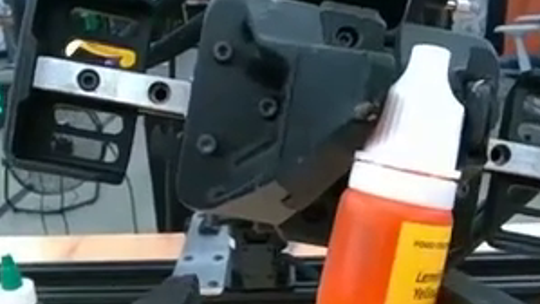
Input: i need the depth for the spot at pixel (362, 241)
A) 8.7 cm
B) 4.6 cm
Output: A)
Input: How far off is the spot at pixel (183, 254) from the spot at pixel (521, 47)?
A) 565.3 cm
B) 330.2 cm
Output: B)
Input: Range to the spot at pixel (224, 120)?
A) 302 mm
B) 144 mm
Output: B)
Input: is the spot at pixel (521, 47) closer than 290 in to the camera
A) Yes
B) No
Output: A)
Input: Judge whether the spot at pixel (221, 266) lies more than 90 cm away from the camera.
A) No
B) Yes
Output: A)
